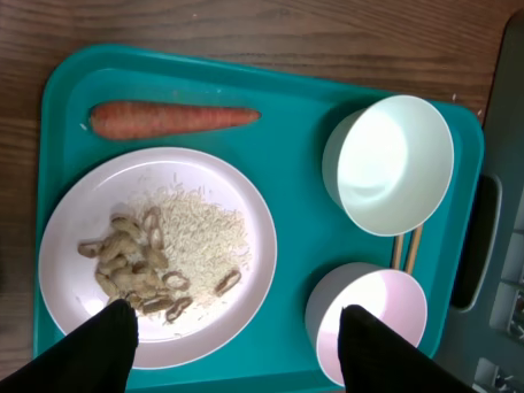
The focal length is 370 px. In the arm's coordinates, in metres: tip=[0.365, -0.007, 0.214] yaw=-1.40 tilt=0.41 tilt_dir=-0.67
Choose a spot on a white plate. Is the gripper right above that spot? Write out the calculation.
White plate: pixel (147, 169)
Spot straight below the gripper: (154, 181)
Error right in the image ≈ -0.004 m
Error up in the image ≈ 0.010 m
Image right, in the arm's axes = (cos(yaw), sin(yaw)) = (cos(-1.40), sin(-1.40)) = (0.170, -0.985)
Image up, in the arm's axes = (-sin(yaw), cos(yaw)) = (0.985, 0.170)
Move = error right × image right + error up × image up = -0.004 × (0.170, -0.985) + 0.010 × (0.985, 0.170) = (0.009, 0.006) m
Target = tip + move = (0.365, -0.007) + (0.009, 0.006) = (0.374, -0.001) m
Length of the move = √(0.009² + 0.006²) = 0.011 m
Lined up (within 0.02 m)? 0.011 < 0.02, so yes
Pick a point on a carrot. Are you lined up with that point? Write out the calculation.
Carrot: pixel (124, 121)
Spot straight below the gripper: (154, 181)
Error right in the image ≈ -0.020 m
Error up in the image ≈ 0.046 m
Image right, in the arm's axes = (cos(yaw), sin(yaw)) = (cos(-1.40), sin(-1.40)) = (0.170, -0.985)
Image up, in the arm's axes = (-sin(yaw), cos(yaw)) = (0.985, 0.170)
Move = error right × image right + error up × image up = -0.020 × (0.170, -0.985) + 0.046 × (0.985, 0.170) = (0.042, 0.028) m
Target = tip + move = (0.365, -0.007) + (0.042, 0.028) = (0.407, 0.021) m
Length of the move = √(0.042² + 0.028²) = 0.050 m
Lined up (within 0.02 m)? 0.050 ≥ 0.02, so no
